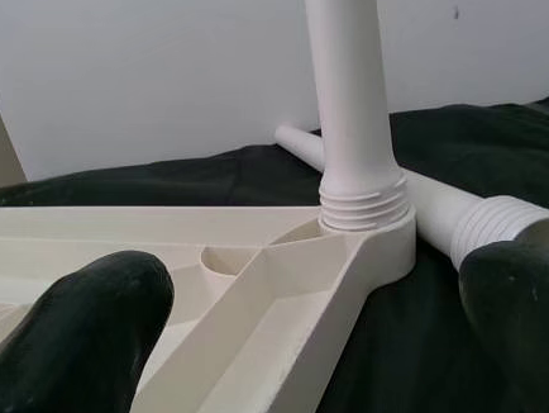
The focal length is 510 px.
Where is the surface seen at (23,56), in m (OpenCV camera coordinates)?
(-0.280, -0.167, 0.569)

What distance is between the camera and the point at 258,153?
0.554 meters

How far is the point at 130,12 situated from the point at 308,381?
45.7 cm

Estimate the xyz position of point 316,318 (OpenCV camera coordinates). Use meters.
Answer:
(0.018, 0.047, 0.214)

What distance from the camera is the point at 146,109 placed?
56.2 centimetres

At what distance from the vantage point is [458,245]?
0.256 m

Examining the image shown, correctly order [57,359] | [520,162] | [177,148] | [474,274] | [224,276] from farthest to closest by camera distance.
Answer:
[177,148], [520,162], [224,276], [474,274], [57,359]

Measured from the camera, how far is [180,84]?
548mm

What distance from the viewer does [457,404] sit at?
18.6cm

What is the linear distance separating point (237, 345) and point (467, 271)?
16.5 cm

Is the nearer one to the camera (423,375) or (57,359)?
(57,359)

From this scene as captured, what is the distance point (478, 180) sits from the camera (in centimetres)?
39.5

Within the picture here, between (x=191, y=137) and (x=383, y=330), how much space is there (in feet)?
1.253

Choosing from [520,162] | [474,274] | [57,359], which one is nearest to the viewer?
[57,359]

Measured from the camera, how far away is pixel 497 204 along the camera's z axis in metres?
0.252

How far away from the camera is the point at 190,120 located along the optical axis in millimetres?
559

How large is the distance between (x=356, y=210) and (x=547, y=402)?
20.5cm

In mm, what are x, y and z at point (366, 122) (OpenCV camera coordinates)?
(48, -45, 270)

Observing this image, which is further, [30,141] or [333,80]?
[30,141]

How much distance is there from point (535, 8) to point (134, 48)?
40.1cm

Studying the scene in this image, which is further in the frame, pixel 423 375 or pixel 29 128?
pixel 29 128

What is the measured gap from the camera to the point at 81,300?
0.246ft

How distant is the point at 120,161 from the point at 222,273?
1.116 ft
